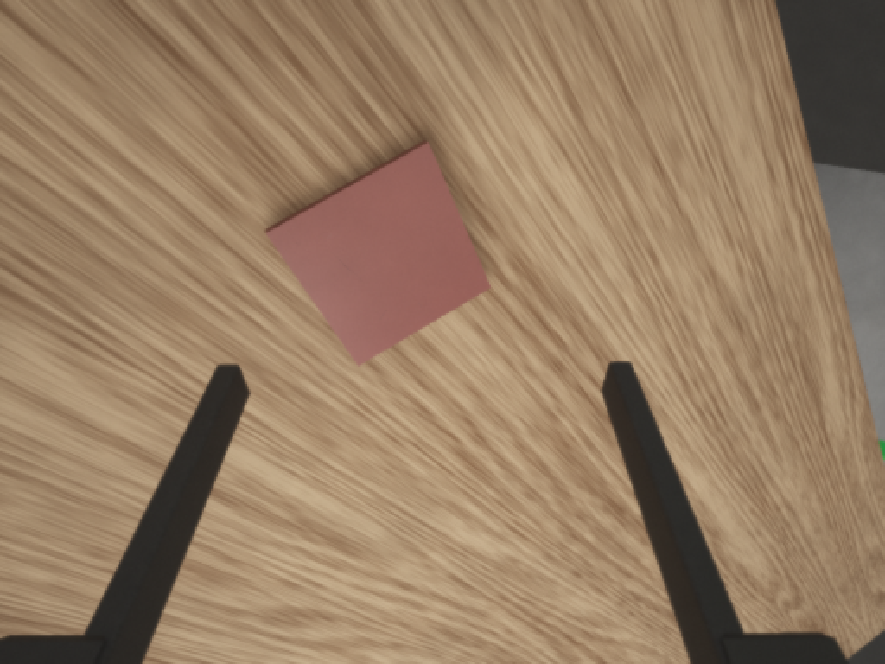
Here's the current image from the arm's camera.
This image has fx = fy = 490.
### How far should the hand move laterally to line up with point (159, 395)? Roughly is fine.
left: 11 cm

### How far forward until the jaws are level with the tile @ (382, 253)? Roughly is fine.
~9 cm

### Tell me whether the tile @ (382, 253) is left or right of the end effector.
left

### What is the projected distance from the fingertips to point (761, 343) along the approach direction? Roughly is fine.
~16 cm

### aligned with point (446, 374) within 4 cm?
no

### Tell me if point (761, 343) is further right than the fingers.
yes

